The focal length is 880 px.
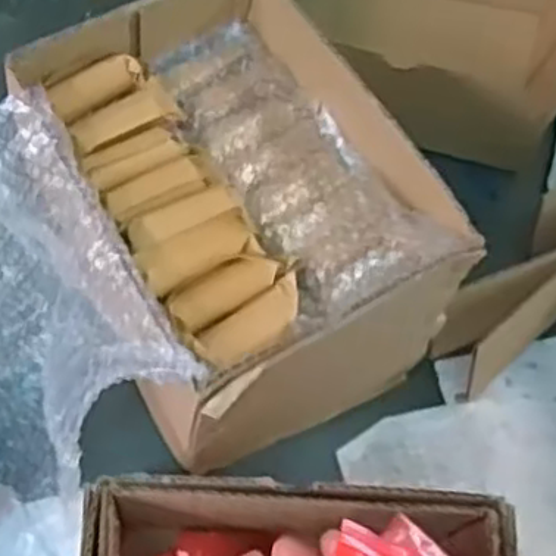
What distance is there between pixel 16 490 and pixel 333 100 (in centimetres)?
28.4

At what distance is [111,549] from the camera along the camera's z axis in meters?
0.408

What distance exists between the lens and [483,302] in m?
0.528

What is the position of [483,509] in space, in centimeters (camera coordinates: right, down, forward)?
(9.3, 10.8, 43.6)

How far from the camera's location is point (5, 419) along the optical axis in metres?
0.516

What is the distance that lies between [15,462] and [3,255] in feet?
0.419

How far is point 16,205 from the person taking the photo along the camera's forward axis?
40.2 cm

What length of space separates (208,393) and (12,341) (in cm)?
22.1

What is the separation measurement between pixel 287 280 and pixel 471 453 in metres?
0.210

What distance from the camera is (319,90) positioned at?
461 millimetres

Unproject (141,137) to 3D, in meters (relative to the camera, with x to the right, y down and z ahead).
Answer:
(-0.065, -0.067, 0.415)

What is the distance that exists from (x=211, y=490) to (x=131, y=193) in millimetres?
150

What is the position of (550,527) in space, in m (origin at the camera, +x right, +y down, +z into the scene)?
(0.151, 0.141, 0.535)

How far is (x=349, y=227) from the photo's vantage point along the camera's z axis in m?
0.403

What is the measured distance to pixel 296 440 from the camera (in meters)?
0.523

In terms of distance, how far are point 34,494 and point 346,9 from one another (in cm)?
41.8

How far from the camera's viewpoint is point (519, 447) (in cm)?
55.3

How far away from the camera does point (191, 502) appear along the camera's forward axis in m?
0.429
